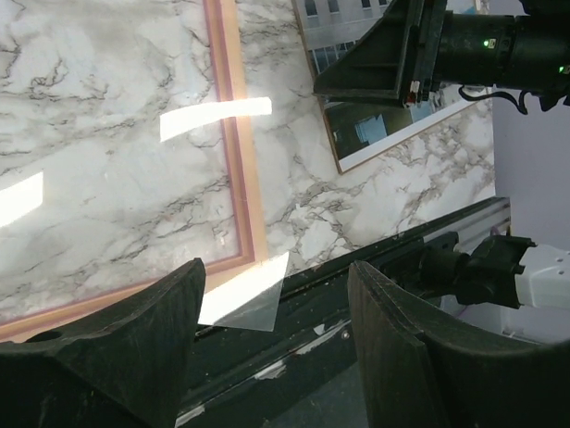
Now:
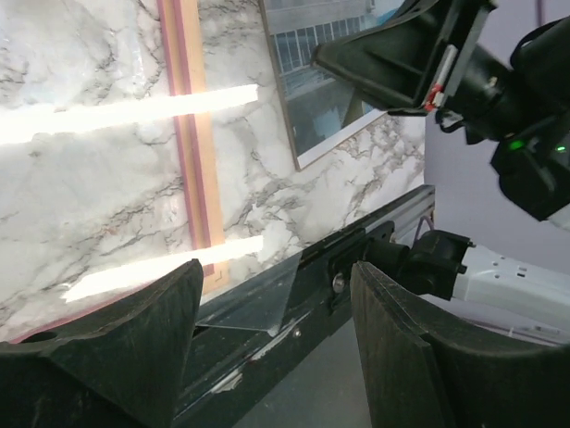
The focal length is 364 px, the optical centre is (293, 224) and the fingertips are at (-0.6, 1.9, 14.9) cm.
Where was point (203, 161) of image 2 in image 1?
[246, 162]
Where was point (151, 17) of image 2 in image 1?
[202, 44]
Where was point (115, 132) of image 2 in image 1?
[171, 136]
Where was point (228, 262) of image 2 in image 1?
[270, 256]
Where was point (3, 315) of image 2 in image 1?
[81, 277]
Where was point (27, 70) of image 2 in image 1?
[107, 90]
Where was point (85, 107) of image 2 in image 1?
[148, 116]
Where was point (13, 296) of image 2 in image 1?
[89, 263]
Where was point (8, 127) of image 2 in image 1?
[92, 132]
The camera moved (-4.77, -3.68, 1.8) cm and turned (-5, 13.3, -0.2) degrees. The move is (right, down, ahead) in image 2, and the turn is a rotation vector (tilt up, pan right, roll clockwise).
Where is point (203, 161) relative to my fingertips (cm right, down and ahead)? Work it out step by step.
Match in image 1: (246, 162)
Lens distortion: small
Without the rotation = (246, 162) rotated by (5, -13.3, 0.2) degrees = (154, 123)
Parallax in x = 154 - 203 = -49 px
Pixels from centre = 154 - 293 = -139 px
Depth = (focal length · move right - pixels from centre · move ahead) / parallax = (364 · (-4.77) - (-139) · 1.8) / (-49) = (-1736.28 - (-250.2)) / (-49) = -1486.08 / (-49) = 30.3 cm
Right of the camera = (x - centre x) · depth / focal length = (203 - 293) · 30.3 / 364 = -7.5 cm
Down from the camera = (y - centre y) · depth / focal length = (161 - 224) · 30.3 / 364 = -5.2 cm
From the fingertips = (right, down, depth) - fingertips = (-7.5, -5.2, 30.3) - (-0.6, 1.9, 14.9) = (-6.9, -7.1, 15.4) cm
Is that point where the fingertips would close? no
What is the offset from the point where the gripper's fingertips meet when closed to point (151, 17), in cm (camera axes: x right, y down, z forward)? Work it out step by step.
Match in image 1: (202, 44)
Lens distortion: small
Without the rotation = (202, 44) rotated by (5, -13.3, 0.2) degrees = (98, -18)
Parallax in x = 98 - 151 = -53 px
Pixels from centre = 98 - 293 = -195 px
Depth = (focal length · move right - pixels from centre · move ahead) / parallax = (364 · (-4.77) - (-195) · 1.8) / (-53) = (-1736.28 - (-351)) / (-53) = -1385.28 / (-53) = 26.1 cm
Right of the camera ≈ -10.4 cm
Down from the camera ≈ -15.1 cm
From the fingertips = (right, down, depth) - fingertips = (-10.4, -15.1, 26.1) - (-0.6, 1.9, 14.9) = (-9.8, -17.0, 11.2) cm
Is that point where the fingertips would close? no
